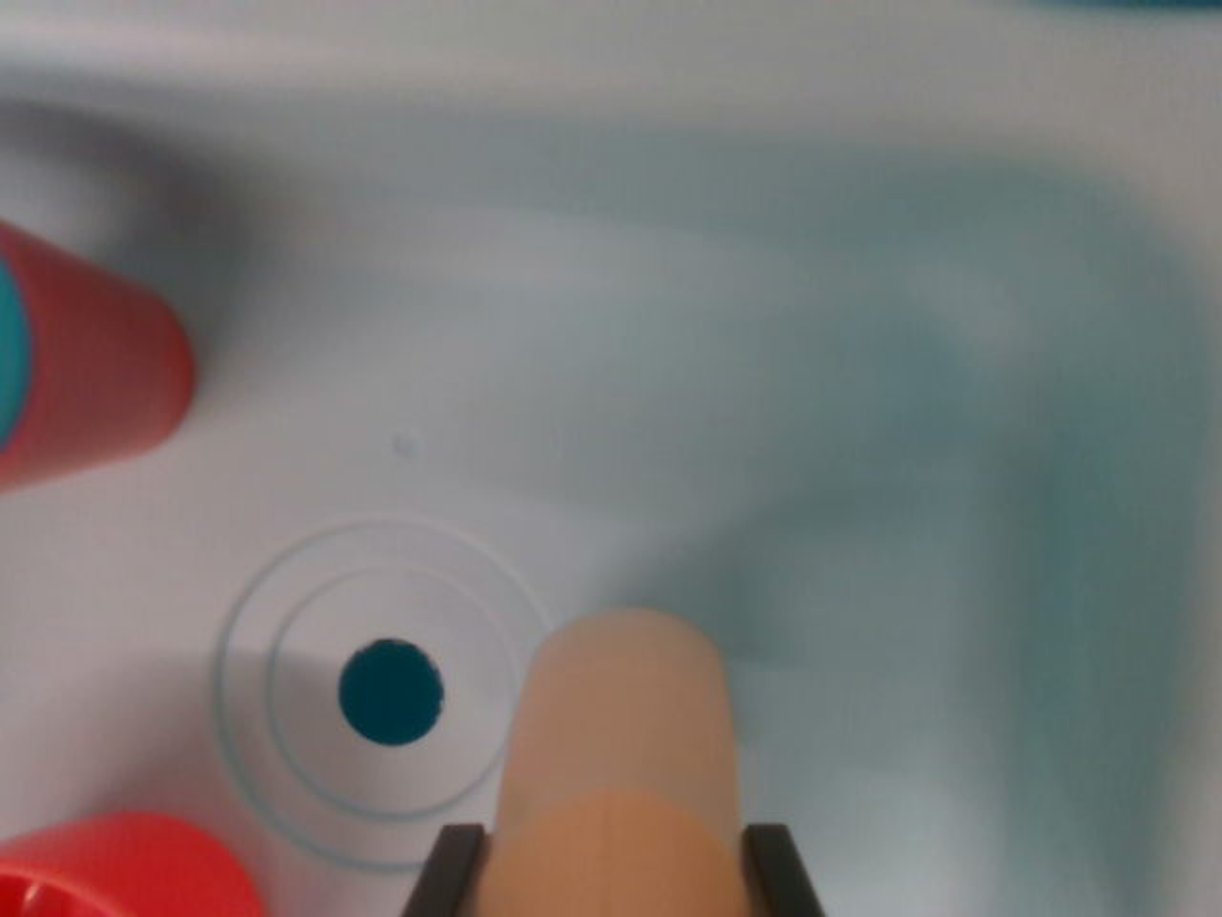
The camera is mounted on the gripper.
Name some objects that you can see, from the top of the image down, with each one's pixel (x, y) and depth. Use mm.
red plastic cup: [98, 369], 155 mm
red plastic cup: [115, 864], 167 mm

